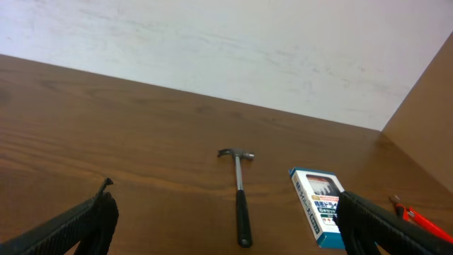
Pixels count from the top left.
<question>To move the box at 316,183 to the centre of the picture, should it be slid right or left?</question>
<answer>left</answer>
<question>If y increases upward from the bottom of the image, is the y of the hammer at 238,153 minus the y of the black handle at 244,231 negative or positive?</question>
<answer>positive</answer>
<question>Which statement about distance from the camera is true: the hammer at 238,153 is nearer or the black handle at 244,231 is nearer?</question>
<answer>the black handle is nearer</answer>
